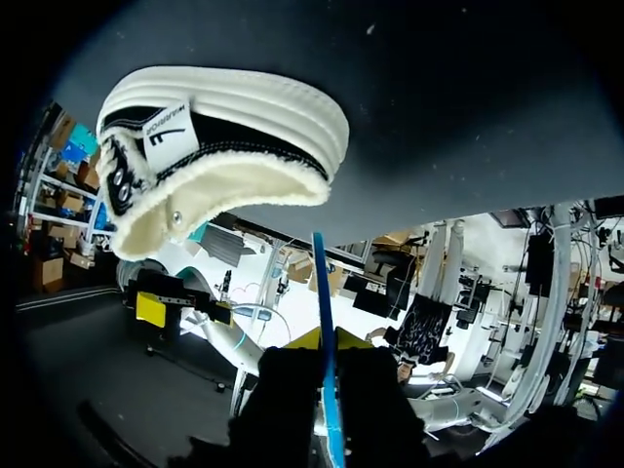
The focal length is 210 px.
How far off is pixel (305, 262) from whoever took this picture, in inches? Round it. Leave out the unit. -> 66
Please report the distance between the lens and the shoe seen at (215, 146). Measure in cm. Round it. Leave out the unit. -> 8
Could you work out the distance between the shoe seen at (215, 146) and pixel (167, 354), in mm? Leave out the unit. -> 3985
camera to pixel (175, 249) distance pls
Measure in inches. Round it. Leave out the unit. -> 118
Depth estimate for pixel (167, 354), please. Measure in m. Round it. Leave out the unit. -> 2.38
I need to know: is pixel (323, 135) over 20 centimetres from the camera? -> no
